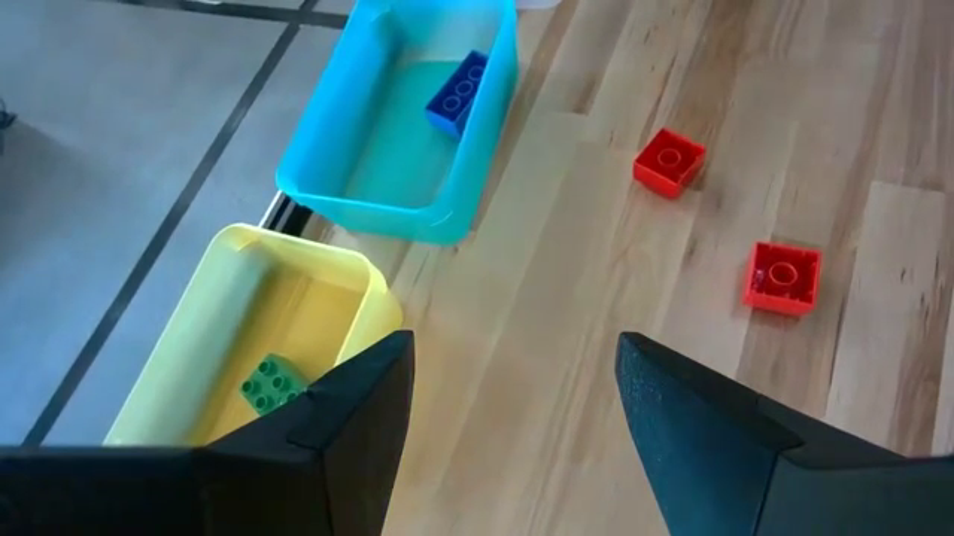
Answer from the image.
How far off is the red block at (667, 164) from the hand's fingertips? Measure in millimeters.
roughly 233 millimeters
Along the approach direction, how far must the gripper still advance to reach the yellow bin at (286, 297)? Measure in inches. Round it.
About 9 inches, forward only.
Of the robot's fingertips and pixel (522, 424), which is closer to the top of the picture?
The robot's fingertips are nearer the top of the picture than pixel (522, 424).
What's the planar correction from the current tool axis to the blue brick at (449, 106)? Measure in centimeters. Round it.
It's 3 centimeters left and 5 centimeters up.
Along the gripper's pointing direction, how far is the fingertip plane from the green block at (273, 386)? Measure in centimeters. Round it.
Looks like 17 centimeters.
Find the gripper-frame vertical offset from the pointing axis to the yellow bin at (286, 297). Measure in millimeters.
It's 83 millimeters down.
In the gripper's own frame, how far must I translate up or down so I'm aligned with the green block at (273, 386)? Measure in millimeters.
It's 119 millimeters down in the gripper's frame.
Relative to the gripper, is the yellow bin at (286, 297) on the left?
Yep.
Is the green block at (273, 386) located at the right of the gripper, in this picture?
Nope.
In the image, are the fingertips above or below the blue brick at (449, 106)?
The fingertips appear below the blue brick at (449, 106) in the image.
